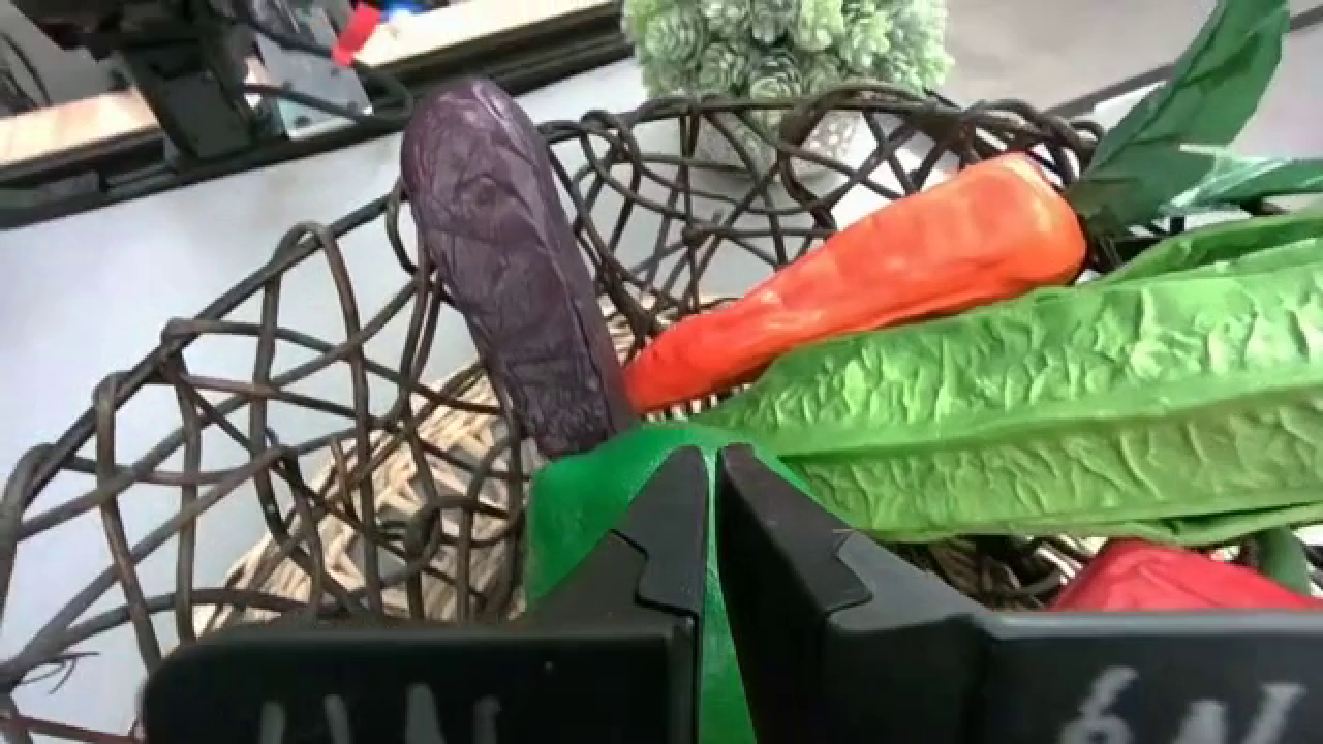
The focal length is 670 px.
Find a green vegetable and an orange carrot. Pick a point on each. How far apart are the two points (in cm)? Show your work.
Green vegetable: pixel (1096, 410), depth: about 13.0 cm
Orange carrot: pixel (976, 240), depth: about 16.1 cm
Difference across the image: about 4.0 cm
Depth difference = 16.1 - 13.0 = 3.1 cm
Distance = sqrt(difference across the image^2 + depth difference^2) = sqrt(4.0^2 + 3.1^2) = 5.1 cm
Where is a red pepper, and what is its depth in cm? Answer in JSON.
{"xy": [1142, 577], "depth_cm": 13.0}
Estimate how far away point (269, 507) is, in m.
0.17
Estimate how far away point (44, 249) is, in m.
0.34
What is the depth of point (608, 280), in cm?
22.0
